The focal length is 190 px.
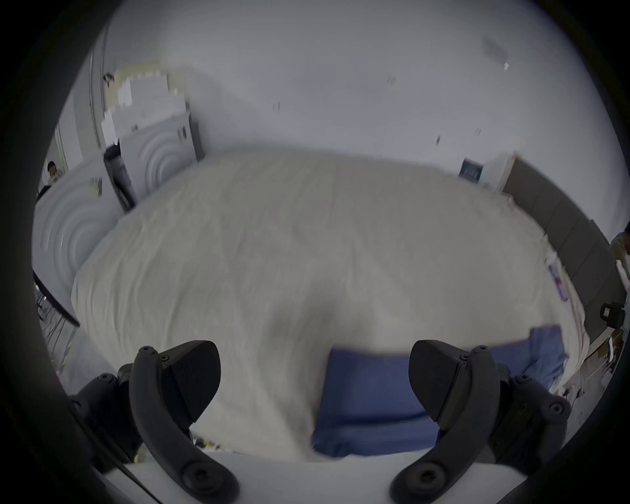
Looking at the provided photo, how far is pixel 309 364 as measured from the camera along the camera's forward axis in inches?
9.64

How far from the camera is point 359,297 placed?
32.4cm

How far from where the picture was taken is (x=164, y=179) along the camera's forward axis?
0.80m

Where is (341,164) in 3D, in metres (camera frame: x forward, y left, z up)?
(0.767, -0.115, 0.395)

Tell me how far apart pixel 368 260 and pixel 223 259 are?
0.31 metres

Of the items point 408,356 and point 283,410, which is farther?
point 408,356

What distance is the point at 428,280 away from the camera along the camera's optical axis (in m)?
0.35

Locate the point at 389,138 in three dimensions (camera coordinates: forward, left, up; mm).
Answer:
(902, -432, 665)

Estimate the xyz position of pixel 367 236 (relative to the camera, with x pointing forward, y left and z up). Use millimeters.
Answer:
(431, -125, 40)

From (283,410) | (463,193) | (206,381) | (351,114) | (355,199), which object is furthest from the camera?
(351,114)

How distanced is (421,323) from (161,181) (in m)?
1.30

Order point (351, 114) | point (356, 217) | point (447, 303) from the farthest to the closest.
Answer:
point (351, 114), point (356, 217), point (447, 303)

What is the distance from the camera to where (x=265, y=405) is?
198 millimetres

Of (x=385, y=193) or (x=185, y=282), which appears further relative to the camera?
(x=385, y=193)

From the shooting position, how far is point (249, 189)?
0.58 m

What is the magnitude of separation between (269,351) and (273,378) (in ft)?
0.14

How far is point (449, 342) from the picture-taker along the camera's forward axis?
0.838 feet

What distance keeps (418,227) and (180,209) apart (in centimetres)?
74.5

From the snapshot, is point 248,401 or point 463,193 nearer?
point 248,401

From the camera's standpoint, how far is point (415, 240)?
0.43m

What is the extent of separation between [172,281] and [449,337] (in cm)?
57.3

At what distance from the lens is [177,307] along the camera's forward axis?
0.29 meters

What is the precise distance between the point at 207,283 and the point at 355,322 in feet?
0.96
